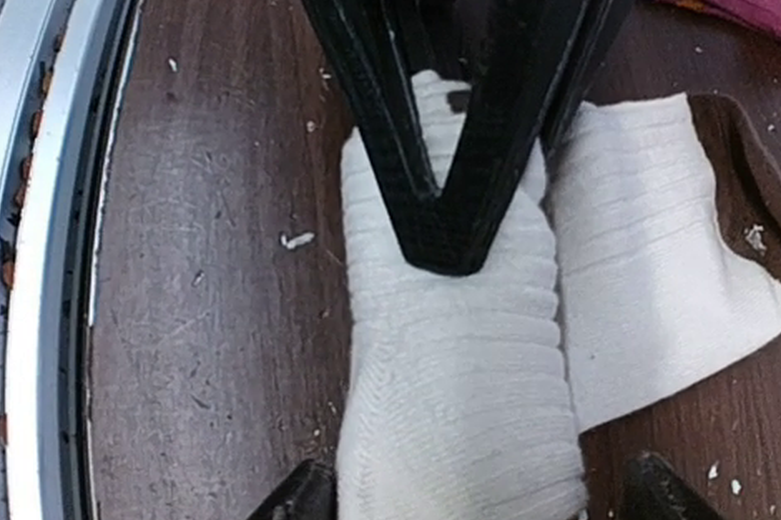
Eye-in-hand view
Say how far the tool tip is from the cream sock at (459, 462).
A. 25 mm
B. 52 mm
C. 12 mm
C
